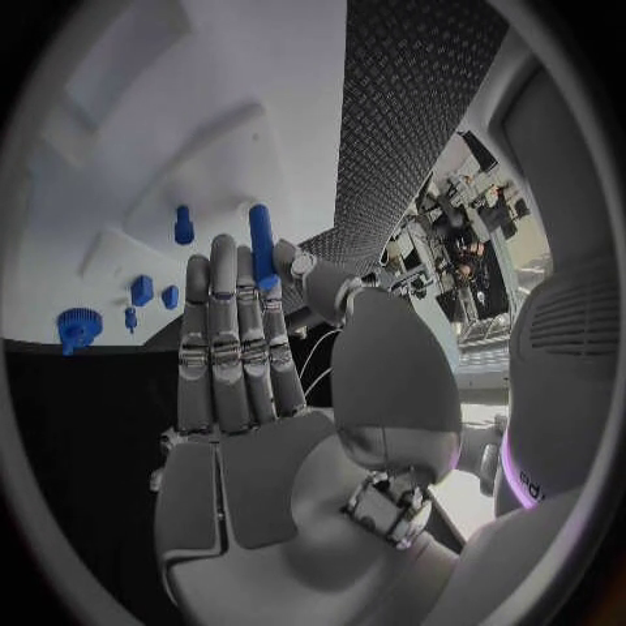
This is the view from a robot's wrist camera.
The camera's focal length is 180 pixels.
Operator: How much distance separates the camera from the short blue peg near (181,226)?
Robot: 8.8 centimetres or so.
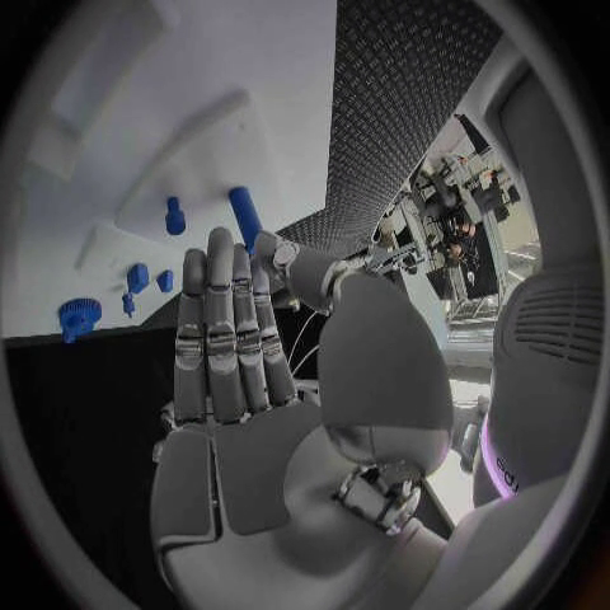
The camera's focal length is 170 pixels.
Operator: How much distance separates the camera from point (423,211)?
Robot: 159.1 centimetres or so.
